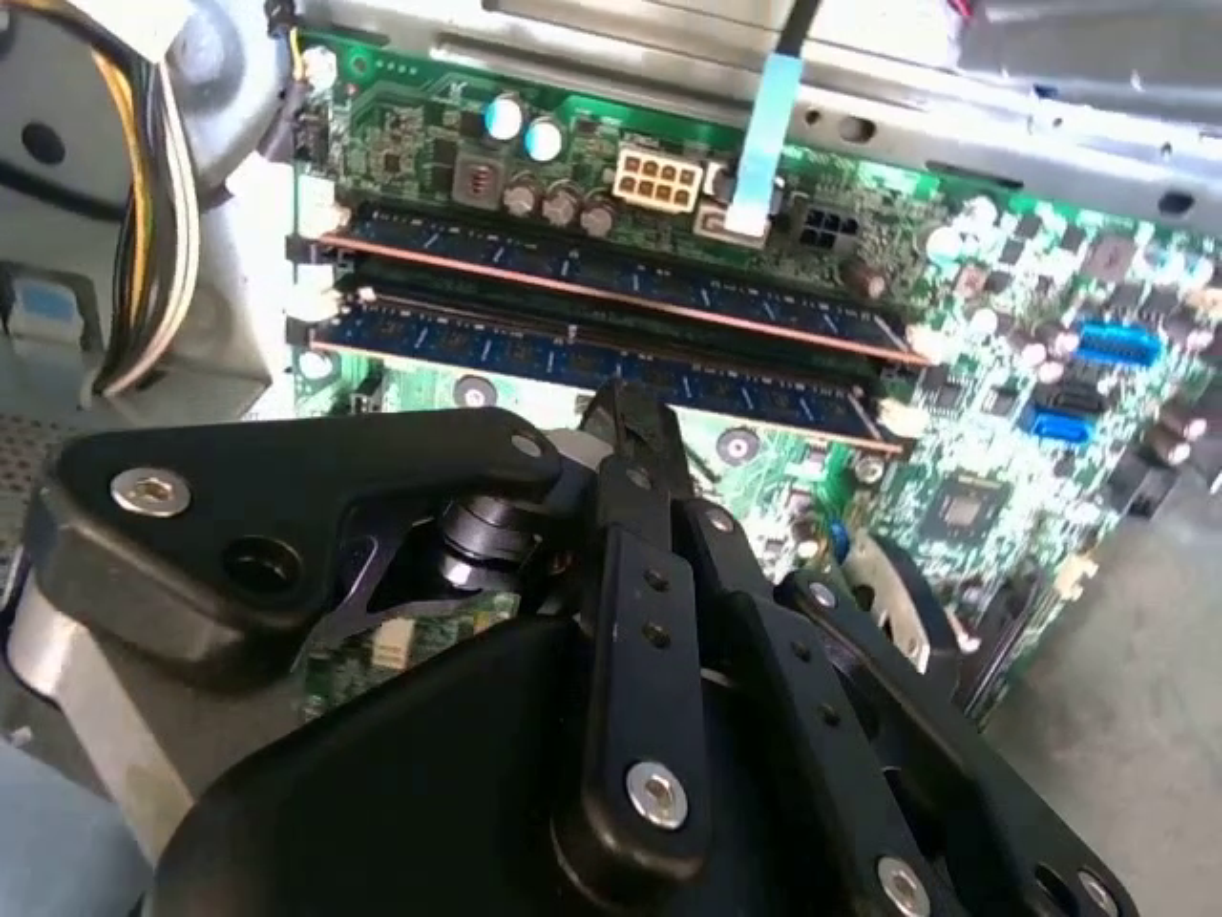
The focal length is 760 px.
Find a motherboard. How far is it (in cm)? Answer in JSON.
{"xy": [829, 405], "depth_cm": 18.6}
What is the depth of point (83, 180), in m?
0.19
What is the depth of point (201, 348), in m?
0.21
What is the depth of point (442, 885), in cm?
5.5
